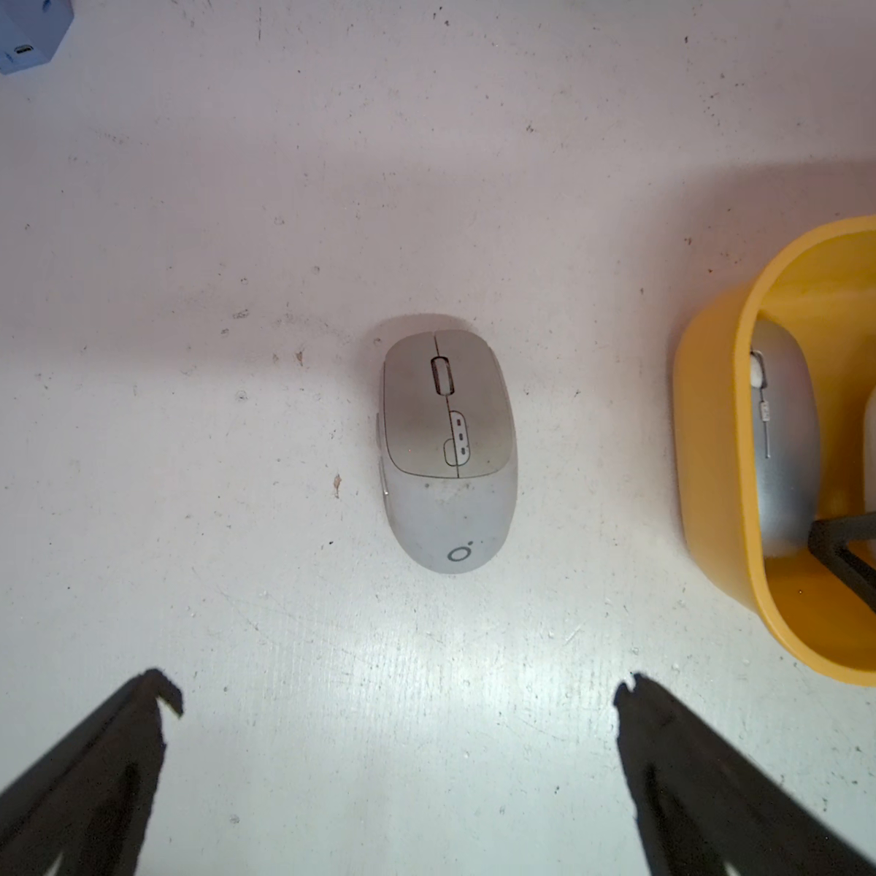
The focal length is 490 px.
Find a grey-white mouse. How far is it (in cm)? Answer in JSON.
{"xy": [779, 375], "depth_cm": 22.6}
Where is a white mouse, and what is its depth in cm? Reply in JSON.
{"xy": [448, 460], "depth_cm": 21.2}
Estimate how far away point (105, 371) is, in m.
0.247
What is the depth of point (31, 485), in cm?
24.7
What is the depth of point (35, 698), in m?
0.248
